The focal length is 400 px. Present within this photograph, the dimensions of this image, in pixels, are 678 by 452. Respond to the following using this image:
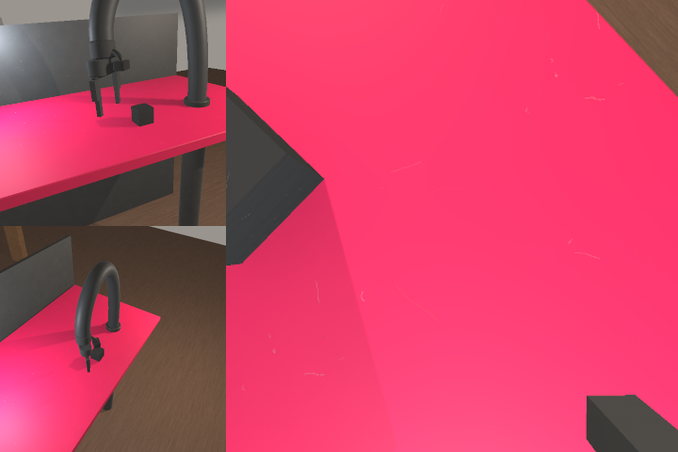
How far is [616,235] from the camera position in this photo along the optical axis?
18.2 cm

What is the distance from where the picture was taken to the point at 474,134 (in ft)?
0.58

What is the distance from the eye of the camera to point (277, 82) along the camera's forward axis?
171 mm

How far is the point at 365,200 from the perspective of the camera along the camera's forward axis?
17.3 cm

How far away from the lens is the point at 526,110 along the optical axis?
18.1cm

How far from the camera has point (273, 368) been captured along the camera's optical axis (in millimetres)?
167

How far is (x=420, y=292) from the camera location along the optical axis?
6.83 inches

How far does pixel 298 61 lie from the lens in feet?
0.57

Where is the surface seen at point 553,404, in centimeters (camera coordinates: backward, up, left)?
(-17.7, -7.9, -4.5)

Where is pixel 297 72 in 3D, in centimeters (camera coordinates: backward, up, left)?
(-17.2, 6.6, 6.7)

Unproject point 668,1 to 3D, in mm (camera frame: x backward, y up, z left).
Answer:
(-1204, 638, -616)

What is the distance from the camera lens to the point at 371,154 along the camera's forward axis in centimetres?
17.4
